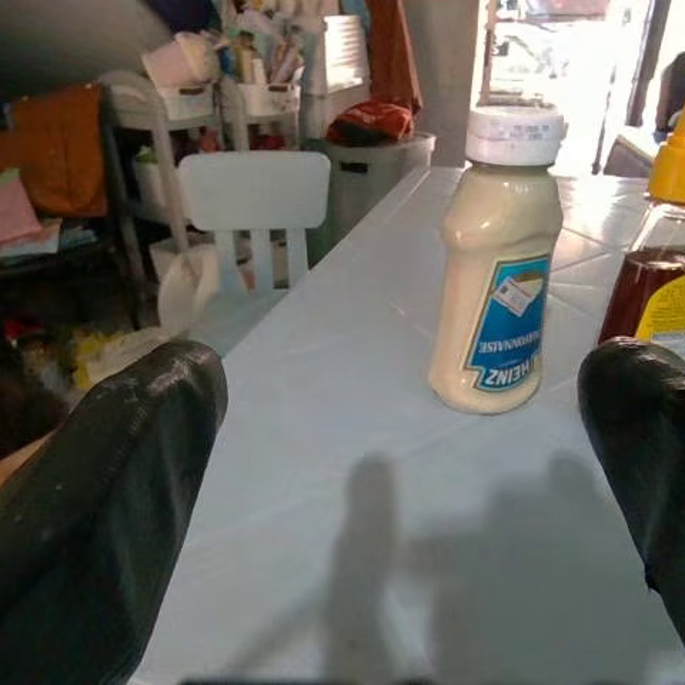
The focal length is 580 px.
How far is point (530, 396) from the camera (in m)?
0.297
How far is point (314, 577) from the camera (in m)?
0.205
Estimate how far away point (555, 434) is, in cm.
27.5
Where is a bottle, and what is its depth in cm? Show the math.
Position in the image: (501, 224)
Opposite edges: (485, 413), (512, 107)
Apparent size = √((512 − 485)² + (413 − 107)²) = 307 px
True size ≈ 13.8 cm
Depth = focal length × true size ÷ apparent size = 580 × 13.8 ÷ 307 = 26.1 cm
